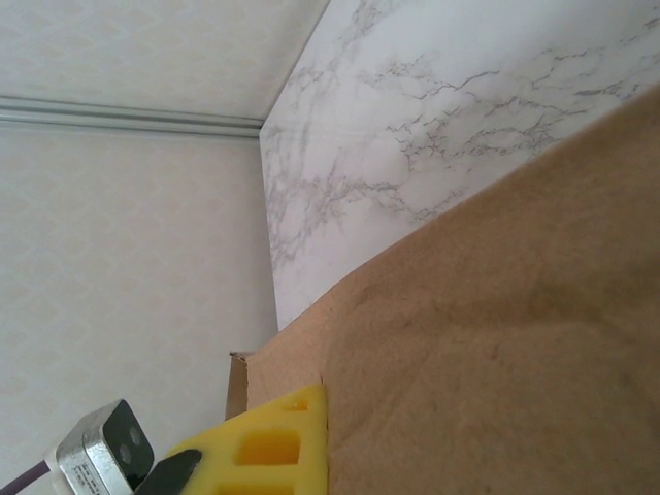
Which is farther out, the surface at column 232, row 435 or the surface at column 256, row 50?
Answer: The surface at column 256, row 50.
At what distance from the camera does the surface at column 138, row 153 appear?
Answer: 69.5 centimeters.
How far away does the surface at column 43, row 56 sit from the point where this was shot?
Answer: 52.0 centimeters.
